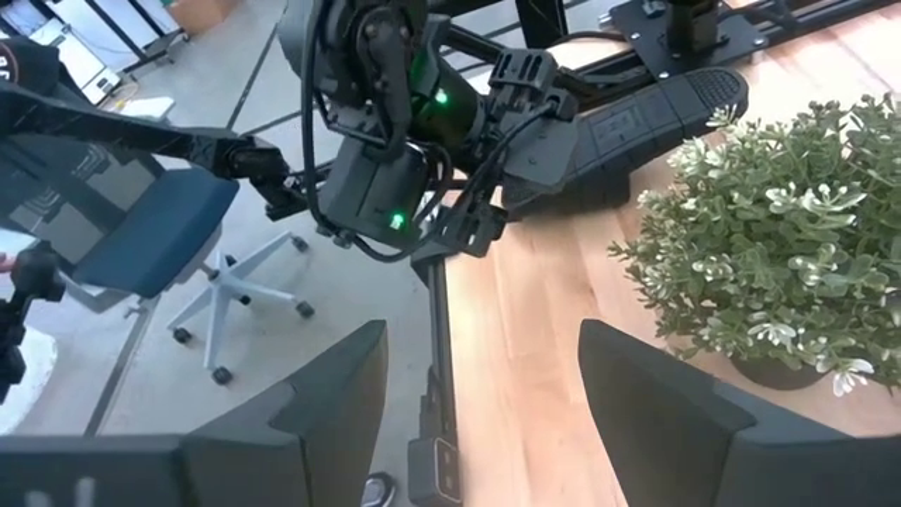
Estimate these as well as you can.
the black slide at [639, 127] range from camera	46.2 centimetres
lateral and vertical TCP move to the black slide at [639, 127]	right: 18.7 centimetres; up: 1.7 centimetres
